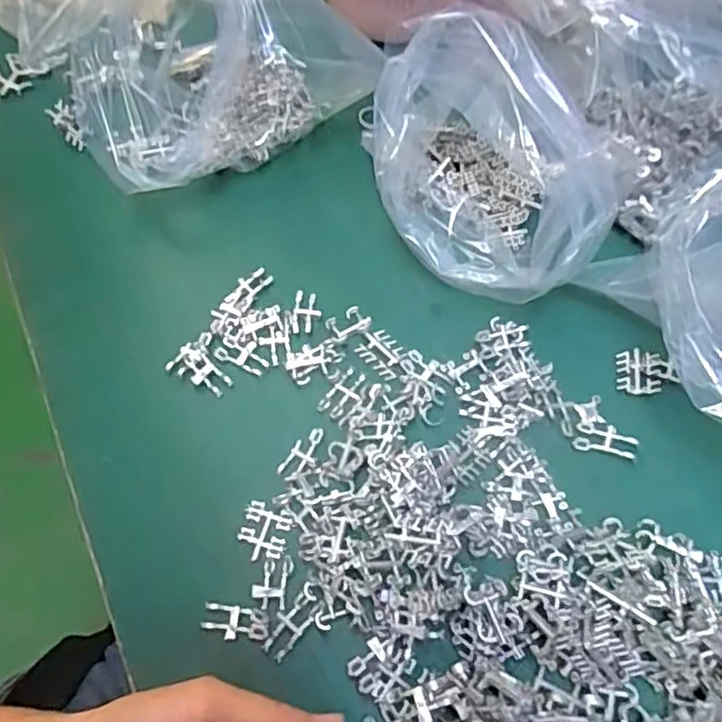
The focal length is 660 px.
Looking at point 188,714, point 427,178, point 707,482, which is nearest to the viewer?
point 188,714

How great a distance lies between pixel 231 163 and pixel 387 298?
0.150 metres

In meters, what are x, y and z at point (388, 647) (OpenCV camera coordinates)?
(0.013, 0.139, 0.320)

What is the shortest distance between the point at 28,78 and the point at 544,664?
552mm

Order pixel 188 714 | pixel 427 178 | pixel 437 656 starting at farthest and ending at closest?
pixel 427 178, pixel 437 656, pixel 188 714

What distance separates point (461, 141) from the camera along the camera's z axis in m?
0.464

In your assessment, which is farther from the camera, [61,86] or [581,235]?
[61,86]

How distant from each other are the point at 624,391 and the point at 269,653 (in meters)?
0.244

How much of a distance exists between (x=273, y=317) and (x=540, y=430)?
0.569 feet

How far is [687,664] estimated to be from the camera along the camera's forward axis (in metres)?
0.304

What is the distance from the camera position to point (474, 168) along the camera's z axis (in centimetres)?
46.0

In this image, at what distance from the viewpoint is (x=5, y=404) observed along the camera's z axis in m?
1.183

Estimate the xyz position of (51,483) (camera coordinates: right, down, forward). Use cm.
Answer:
(-51.9, 20.5, 110.4)

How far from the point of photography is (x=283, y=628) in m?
0.325

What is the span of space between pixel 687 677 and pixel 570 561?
69 millimetres

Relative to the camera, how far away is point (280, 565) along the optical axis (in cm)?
34.2

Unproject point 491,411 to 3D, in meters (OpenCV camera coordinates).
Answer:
(0.075, 0.029, 0.380)

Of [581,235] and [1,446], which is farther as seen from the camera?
[1,446]

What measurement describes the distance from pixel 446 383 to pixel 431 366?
0.045ft

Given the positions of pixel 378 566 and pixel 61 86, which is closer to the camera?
pixel 378 566

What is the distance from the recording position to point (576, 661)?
313 mm

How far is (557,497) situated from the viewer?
0.355 meters

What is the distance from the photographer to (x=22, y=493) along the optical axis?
1.099 m
